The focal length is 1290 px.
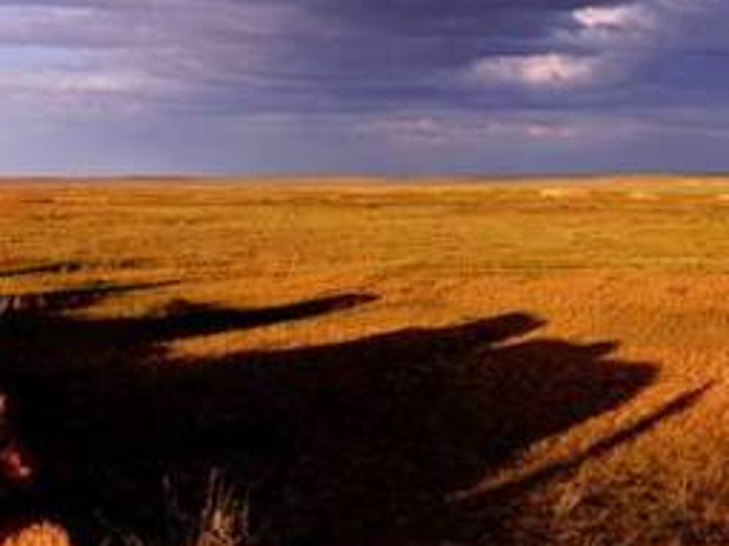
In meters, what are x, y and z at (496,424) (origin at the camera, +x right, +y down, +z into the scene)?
(1.55, 1.77, 15.25)

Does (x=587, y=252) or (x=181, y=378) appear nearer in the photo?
(x=181, y=378)

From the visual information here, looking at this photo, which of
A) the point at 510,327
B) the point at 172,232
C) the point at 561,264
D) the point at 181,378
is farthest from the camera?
the point at 172,232

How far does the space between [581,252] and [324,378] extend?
2157cm

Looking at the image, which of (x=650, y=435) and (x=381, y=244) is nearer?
(x=650, y=435)

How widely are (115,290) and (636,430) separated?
16.0 meters

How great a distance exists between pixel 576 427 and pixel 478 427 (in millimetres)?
1127

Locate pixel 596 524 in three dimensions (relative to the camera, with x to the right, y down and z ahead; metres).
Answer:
(1.97, 2.13, 11.01)

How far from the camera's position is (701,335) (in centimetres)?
2092

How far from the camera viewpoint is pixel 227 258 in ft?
122

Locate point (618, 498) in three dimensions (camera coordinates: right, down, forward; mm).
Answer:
(2337, 2070, 11869)

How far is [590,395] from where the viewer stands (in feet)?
54.3

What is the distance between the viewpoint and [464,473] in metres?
13.2

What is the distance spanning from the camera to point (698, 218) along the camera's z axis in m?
58.4

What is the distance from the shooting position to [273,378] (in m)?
17.8

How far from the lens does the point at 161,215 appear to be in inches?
2585

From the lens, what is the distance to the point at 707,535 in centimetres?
1053

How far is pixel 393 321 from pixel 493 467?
980cm

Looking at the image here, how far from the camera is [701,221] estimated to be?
55679mm

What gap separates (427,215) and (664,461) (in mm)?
52294

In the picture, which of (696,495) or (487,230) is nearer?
(696,495)

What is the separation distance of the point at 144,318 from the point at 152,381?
20.0ft

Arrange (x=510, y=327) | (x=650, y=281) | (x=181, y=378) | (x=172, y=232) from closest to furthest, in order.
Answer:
(x=181, y=378), (x=510, y=327), (x=650, y=281), (x=172, y=232)
